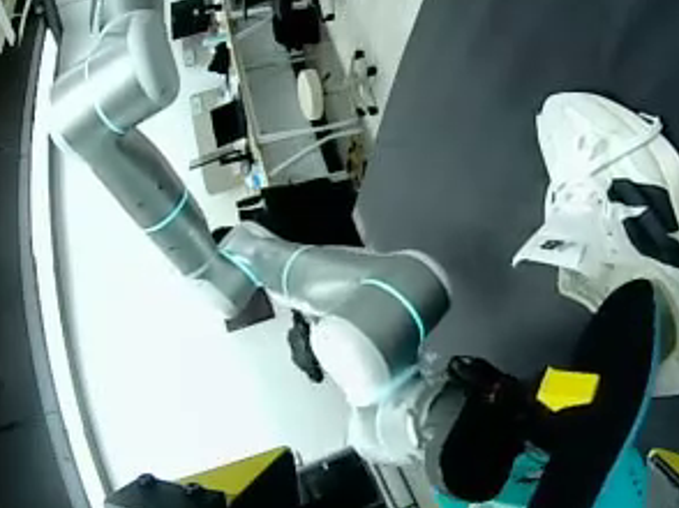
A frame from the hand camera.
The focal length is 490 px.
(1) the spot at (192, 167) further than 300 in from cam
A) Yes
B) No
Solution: B) No
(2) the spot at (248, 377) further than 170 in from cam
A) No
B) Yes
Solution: A) No
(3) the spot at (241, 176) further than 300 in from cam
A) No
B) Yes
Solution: A) No
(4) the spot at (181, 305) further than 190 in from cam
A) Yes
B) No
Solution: B) No
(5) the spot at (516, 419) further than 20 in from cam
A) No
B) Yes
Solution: A) No
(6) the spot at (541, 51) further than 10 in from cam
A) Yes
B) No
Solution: A) Yes
